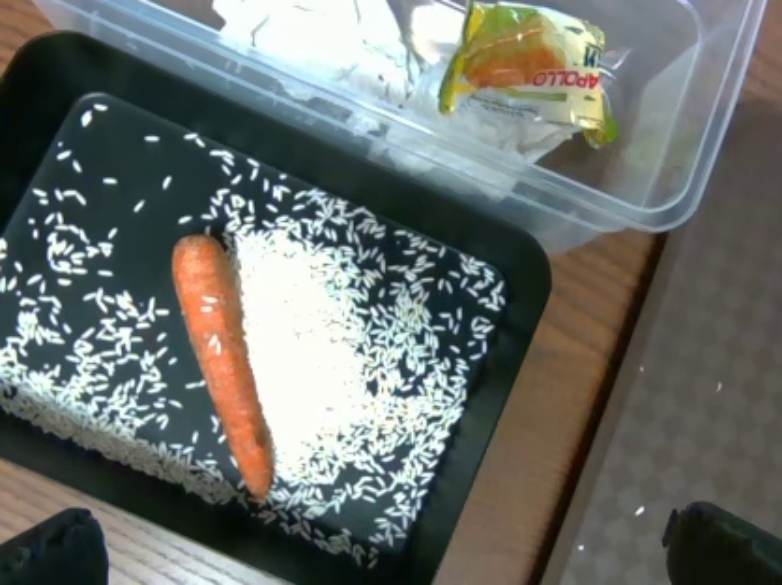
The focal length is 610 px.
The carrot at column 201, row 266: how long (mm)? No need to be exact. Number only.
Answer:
127
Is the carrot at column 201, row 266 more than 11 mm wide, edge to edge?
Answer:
Yes
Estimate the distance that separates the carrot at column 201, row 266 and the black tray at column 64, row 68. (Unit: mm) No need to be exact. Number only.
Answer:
123
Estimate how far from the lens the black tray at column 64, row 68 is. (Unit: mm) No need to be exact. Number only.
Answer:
297
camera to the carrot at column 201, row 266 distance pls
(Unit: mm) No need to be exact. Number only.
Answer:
285
